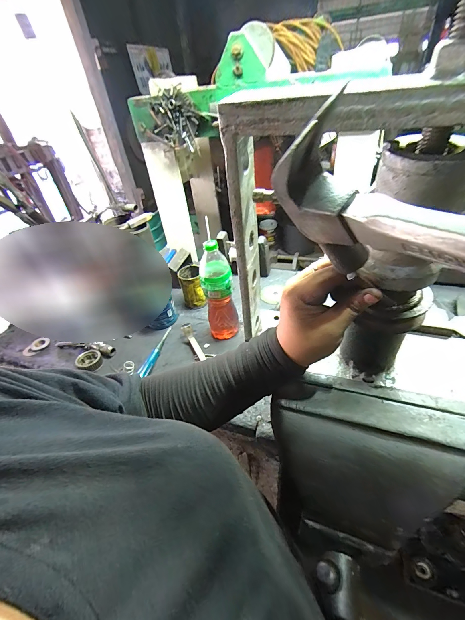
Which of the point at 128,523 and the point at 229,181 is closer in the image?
the point at 128,523

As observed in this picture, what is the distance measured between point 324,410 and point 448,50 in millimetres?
285

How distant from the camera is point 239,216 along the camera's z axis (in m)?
0.257

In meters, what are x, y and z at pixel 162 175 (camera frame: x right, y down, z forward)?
(-0.278, -0.530, 1.121)

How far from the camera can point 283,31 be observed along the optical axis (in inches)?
34.40

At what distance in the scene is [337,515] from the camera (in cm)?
28.7

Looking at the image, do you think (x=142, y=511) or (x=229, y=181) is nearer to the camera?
(x=142, y=511)

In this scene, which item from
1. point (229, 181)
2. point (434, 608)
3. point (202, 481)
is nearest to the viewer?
point (202, 481)

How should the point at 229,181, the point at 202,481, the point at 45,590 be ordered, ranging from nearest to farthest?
the point at 45,590 → the point at 202,481 → the point at 229,181

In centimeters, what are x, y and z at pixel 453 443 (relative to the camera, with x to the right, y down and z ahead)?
(20.0, 12.1, 25.7)

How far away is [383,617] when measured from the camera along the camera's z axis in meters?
0.414

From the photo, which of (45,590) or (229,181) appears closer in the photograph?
(45,590)

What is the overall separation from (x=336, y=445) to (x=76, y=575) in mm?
231

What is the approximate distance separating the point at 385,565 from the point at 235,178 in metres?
1.238

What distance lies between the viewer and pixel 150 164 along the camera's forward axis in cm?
107.6

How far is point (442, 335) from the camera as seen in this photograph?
35.9 cm

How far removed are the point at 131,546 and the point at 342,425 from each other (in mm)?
212

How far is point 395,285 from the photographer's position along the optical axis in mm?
242

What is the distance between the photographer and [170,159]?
1020 millimetres

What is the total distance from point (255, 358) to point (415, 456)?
17.1cm

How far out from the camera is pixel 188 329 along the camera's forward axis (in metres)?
0.765

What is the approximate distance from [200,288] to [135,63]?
2211mm

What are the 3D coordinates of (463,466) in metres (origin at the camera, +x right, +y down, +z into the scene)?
(0.204, 0.137, 0.250)
